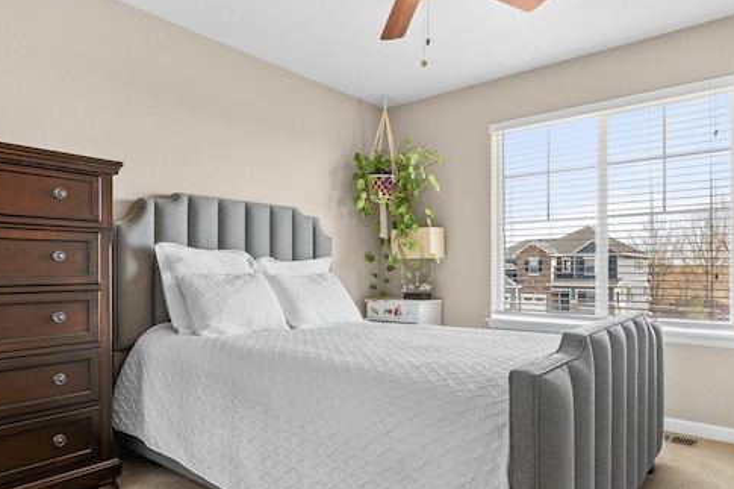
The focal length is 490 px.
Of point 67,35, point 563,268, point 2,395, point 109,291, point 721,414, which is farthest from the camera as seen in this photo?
point 563,268

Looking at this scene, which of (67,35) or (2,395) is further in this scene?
(67,35)

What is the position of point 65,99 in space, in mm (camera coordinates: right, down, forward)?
(-1622, -779, 2619)

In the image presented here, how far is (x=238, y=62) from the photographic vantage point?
3545 mm

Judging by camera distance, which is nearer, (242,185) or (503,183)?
(242,185)

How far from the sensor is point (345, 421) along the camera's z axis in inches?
62.6

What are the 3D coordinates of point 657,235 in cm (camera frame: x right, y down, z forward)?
(195, -5, 347)

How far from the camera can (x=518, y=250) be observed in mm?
4104

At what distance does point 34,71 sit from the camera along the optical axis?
8.22ft

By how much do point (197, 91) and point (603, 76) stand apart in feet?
9.29

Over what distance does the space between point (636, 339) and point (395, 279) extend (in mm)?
2712

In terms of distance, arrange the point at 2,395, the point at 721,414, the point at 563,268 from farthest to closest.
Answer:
the point at 563,268 → the point at 721,414 → the point at 2,395

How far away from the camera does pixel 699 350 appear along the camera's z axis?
3236mm

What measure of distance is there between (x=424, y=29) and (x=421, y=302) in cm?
205

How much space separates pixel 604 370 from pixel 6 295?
224 centimetres

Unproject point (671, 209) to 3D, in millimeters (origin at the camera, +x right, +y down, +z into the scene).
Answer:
(2011, -224, 3421)

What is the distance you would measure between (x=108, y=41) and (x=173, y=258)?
130 cm

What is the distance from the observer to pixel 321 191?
420 centimetres

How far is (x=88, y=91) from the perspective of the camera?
2717mm

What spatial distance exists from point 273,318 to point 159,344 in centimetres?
61

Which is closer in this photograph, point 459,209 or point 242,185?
point 242,185

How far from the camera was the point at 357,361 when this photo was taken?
1811 millimetres

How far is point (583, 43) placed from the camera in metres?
3.55
